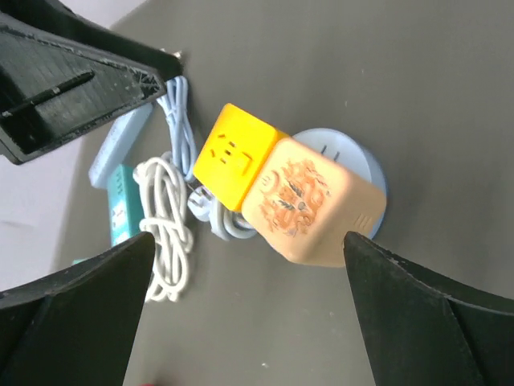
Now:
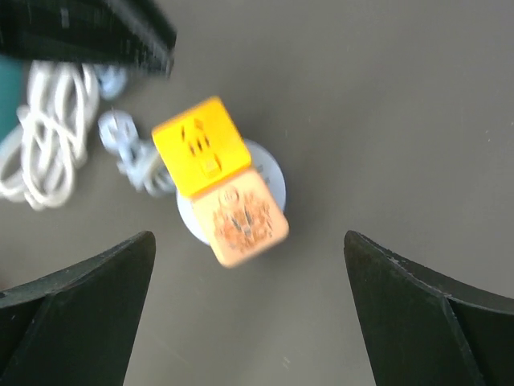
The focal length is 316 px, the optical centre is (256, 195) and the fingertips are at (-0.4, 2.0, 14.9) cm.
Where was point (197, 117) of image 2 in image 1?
[219, 131]
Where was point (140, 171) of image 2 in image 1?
[214, 217]
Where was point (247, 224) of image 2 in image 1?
[298, 199]
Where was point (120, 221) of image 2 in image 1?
[235, 283]
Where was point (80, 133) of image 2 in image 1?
[178, 219]
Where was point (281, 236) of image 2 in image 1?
[342, 188]
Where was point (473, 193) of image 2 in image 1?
out of view
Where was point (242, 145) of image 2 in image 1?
[262, 124]
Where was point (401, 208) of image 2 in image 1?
out of view
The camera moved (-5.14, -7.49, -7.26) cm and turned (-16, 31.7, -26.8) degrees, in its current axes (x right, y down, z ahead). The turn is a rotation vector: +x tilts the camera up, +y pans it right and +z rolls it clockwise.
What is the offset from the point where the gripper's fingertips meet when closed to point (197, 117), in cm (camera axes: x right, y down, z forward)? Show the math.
Same point in image 1: (219, 131)
Lens distortion: small
Without the rotation = (219, 131) rotated by (16, -31.7, 26.8) degrees = (71, -62)
Disparity in y = -62 - 117 = -179 px
Pixels from centre = -62 - 195 = -257 px
Depth = (focal length * move down - pixels from centre * move ahead) / disparity = (316 * (-7.49) - (-257) * (-7.26)) / (-179) = (-2366.84 - 1865.82) / (-179) = -4232.66 / (-179) = 23.6 cm
Right of the camera = (x - centre x) * depth / focal length = (197 - 256) * 23.6 / 316 = -4.4 cm
Down from the camera = (y - centre y) * depth / focal length = (117 - 195) * 23.6 / 316 = -5.8 cm
From the fingertips = (right, down, depth) - fingertips = (-4.4, -5.8, 23.6) - (-0.4, 2.0, 14.9) = (-4.0, -7.8, 8.7) cm
Is that point where the fingertips would close? no
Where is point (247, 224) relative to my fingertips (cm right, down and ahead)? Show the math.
Same point in image 1: (298, 199)
Lens distortion: small
Without the rotation = (298, 199) rotated by (16, -31.7, 26.8) degrees = (134, 83)
Disparity in y = 83 - 224 = -141 px
Pixels from centre = 83 - 195 = -112 px
Depth = (focal length * move down - pixels from centre * move ahead) / disparity = (316 * (-7.49) - (-112) * (-7.26)) / (-141) = (-2366.84 - 813.12) / (-141) = -3179.96 / (-141) = 22.6 cm
Right of the camera = (x - centre x) * depth / focal length = (247 - 256) * 22.6 / 316 = -0.6 cm
Down from the camera = (y - centre y) * depth / focal length = (224 - 195) * 22.6 / 316 = 2.1 cm
From the fingertips = (right, down, depth) - fingertips = (-0.6, 2.1, 22.6) - (-0.4, 2.0, 14.9) = (-0.2, 0.1, 7.7) cm
Is that point where the fingertips would close? no
